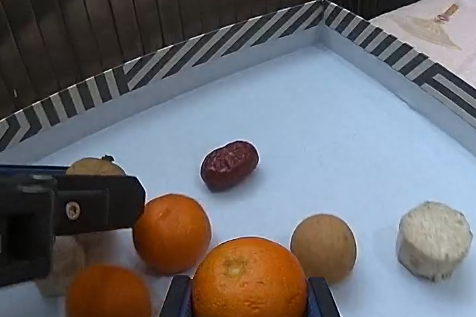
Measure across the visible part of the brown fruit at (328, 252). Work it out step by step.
Real size ≈ 2.7 cm
Opposite edges: (307, 218), (344, 277)
Size in the image = √((344 - 307)² + (277 - 218)²) = 70 px
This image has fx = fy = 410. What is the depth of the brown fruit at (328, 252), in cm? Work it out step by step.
Depth = focal length · real size / size in the image = 410 · 2.7 / 70 = 15.8 cm
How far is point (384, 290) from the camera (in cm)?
15.4
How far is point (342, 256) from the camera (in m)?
0.145
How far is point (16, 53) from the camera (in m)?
0.281
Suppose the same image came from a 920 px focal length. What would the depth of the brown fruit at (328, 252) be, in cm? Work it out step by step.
Depth = focal length · real size / size in the image = 920 · 2.7 / 70 = 35.5 cm
